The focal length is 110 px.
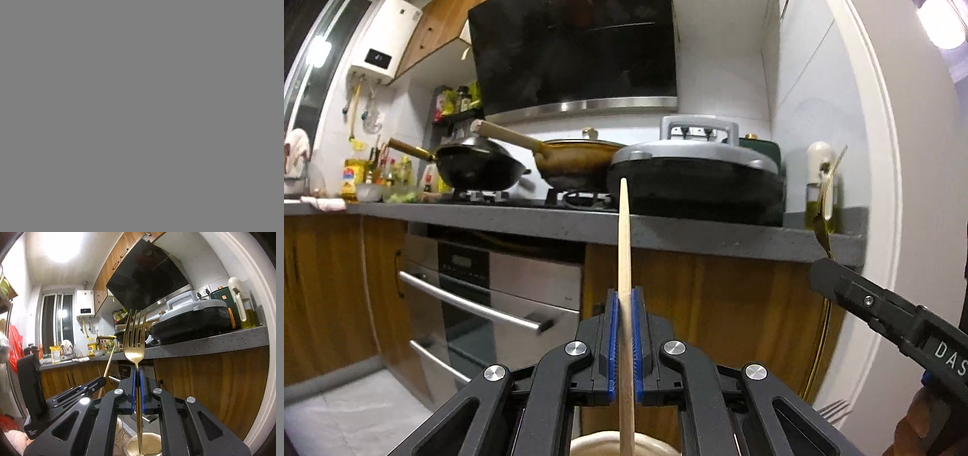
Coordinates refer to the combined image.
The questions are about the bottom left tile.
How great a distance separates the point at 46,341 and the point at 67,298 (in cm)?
98.3

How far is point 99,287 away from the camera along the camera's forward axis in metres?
1.514

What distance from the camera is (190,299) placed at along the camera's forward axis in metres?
0.326

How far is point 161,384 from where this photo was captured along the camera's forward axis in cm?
42.4

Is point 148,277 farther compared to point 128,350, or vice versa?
point 148,277

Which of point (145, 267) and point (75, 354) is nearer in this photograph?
point (145, 267)

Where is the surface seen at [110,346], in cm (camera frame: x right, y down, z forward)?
(-41.1, 2.3, 166.2)

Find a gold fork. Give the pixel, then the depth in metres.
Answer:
(135,337), 0.155 metres

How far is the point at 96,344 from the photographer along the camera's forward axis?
169.3 cm

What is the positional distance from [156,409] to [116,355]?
64.8 cm

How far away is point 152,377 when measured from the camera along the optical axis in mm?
468

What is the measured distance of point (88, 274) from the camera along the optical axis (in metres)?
1.573

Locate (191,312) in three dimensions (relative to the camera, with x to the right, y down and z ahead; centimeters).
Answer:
(14.2, -8.5, 24.2)

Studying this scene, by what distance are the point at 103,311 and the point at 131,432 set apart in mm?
1800

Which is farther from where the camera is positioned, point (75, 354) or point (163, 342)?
point (75, 354)

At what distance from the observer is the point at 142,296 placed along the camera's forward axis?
1071mm

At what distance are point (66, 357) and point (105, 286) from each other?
49.23 inches

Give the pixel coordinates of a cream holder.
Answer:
(150, 443)

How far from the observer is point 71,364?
111.2 centimetres
